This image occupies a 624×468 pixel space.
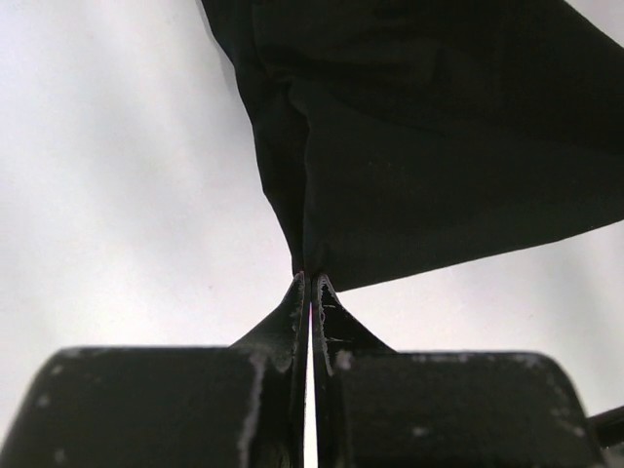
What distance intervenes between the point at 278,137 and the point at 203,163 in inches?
2.50

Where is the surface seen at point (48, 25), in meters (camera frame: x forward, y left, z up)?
(0.236, 0.166, 0.132)

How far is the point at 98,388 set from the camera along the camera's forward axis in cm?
3.2

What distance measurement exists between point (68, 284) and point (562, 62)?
367 millimetres

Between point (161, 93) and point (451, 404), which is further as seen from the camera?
point (161, 93)

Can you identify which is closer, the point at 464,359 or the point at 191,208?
the point at 464,359

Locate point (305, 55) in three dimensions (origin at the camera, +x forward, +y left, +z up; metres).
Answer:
(0.237, 0.003, 0.114)

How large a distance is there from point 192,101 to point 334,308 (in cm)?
20.7

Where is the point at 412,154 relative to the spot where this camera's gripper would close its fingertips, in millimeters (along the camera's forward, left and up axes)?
(81, -64, 67)

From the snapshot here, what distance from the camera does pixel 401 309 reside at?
12.40 inches

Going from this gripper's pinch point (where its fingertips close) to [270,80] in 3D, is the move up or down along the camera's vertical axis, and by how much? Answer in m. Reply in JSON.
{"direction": "up", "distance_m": 0.120}

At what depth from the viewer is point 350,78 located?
0.24m

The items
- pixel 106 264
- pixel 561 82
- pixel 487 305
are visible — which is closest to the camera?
pixel 561 82

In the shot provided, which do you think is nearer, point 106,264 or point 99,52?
point 99,52

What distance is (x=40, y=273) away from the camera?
10.77 inches

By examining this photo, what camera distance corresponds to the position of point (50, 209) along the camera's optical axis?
0.26m

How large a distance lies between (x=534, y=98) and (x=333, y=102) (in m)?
0.13

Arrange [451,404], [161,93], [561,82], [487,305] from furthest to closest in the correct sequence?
[487,305] → [161,93] → [561,82] → [451,404]

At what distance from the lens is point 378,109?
23.6 cm

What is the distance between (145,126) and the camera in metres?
0.26

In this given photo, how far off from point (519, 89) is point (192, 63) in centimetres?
21.2

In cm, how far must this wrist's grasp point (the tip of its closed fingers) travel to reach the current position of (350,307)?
16.9

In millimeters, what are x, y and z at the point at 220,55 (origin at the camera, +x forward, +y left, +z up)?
(253, 61, 121)

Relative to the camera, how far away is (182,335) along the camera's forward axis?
0.30m

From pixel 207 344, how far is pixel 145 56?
0.706 ft

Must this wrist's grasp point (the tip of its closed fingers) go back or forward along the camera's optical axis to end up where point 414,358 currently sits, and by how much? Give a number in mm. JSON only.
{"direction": "back", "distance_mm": 116}

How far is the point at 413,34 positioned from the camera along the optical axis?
23.6cm
